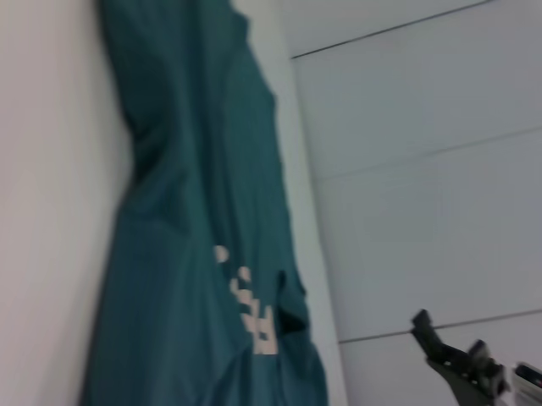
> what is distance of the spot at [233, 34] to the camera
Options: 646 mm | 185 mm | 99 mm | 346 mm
646 mm
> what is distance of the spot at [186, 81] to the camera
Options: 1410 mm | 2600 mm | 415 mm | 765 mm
415 mm
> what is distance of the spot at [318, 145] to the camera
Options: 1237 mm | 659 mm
1237 mm
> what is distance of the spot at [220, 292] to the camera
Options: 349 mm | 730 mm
349 mm
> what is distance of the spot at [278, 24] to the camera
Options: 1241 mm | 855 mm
1241 mm
